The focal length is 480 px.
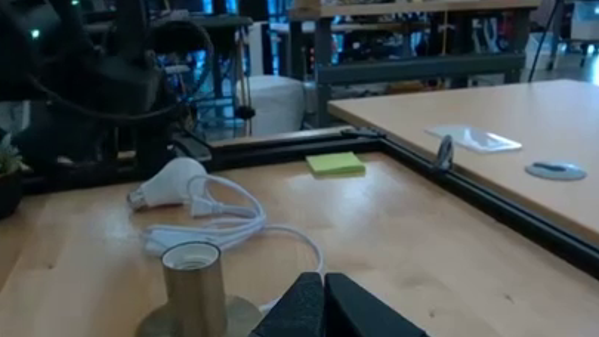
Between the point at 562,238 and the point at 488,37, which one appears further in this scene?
the point at 488,37

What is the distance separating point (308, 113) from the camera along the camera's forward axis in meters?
2.884

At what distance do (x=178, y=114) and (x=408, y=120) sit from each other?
1.736 feet

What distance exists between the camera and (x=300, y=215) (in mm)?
583

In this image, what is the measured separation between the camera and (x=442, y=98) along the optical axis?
1.249 m

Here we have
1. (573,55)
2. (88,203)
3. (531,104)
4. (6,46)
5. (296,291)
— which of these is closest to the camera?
(296,291)

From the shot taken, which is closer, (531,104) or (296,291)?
(296,291)

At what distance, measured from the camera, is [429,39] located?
9.802 feet

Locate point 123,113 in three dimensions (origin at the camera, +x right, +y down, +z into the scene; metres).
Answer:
(-0.183, -0.057, 0.495)

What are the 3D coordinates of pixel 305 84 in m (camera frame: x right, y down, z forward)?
(0.030, -0.487, 2.891)

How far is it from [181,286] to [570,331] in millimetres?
289

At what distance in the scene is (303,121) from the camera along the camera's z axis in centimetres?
288.3

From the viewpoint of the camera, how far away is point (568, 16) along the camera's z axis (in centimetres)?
463.1

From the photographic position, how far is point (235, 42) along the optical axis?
3.743ft

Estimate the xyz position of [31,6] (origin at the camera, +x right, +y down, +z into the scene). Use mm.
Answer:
(-231, -140, 412)

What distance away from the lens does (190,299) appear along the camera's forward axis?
31.2cm

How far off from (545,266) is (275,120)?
2.384m

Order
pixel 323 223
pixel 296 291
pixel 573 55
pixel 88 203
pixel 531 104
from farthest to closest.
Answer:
pixel 573 55 → pixel 531 104 → pixel 88 203 → pixel 323 223 → pixel 296 291

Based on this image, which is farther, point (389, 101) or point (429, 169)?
point (389, 101)

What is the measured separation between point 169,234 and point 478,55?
2628mm

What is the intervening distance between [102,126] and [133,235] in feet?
0.441

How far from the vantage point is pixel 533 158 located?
756 mm

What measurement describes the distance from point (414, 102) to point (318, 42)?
1511 mm
